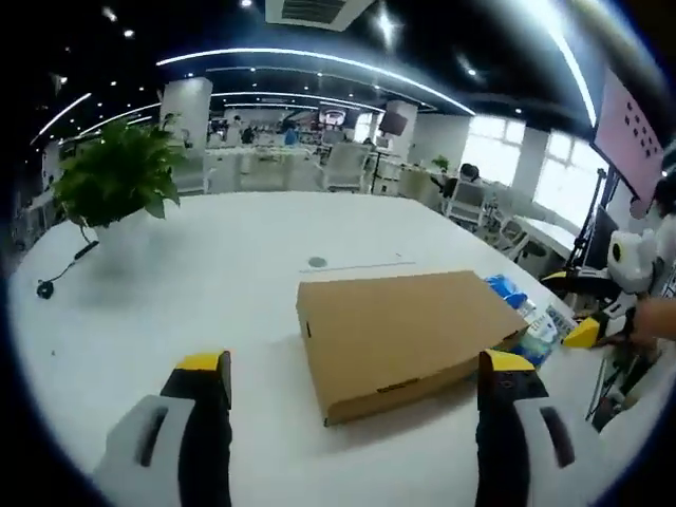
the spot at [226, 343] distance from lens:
26 centimetres
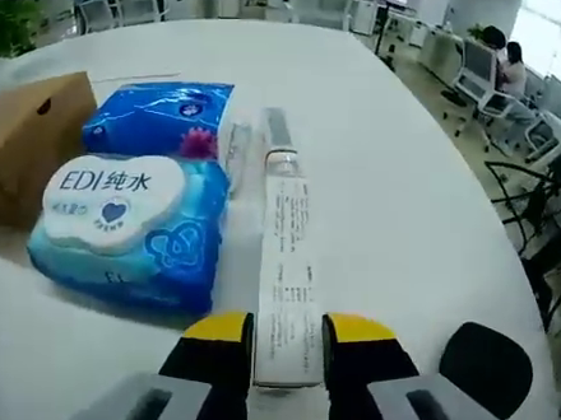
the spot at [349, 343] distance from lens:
9 centimetres
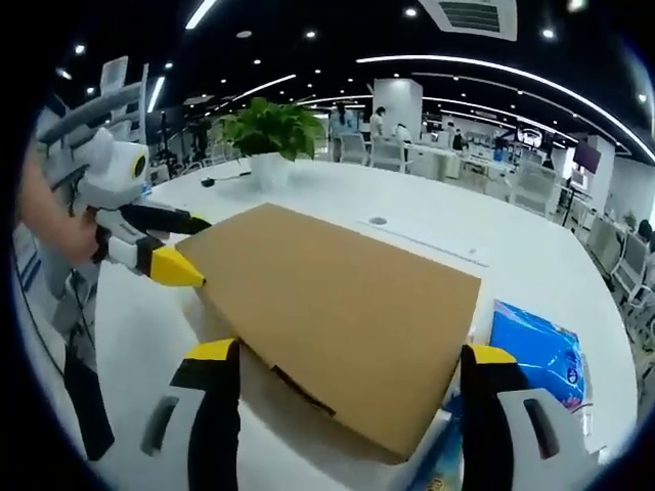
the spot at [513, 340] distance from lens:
13 centimetres
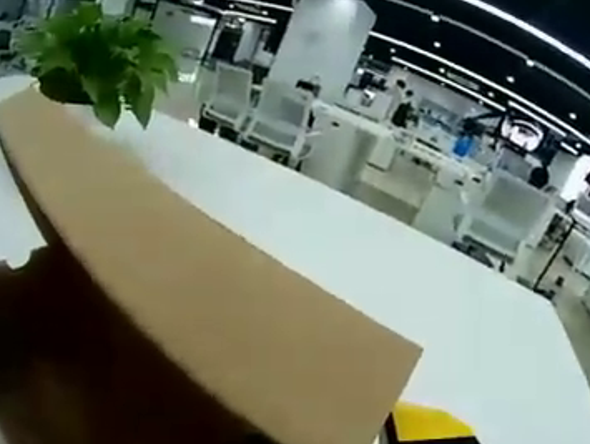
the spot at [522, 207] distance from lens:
195 centimetres
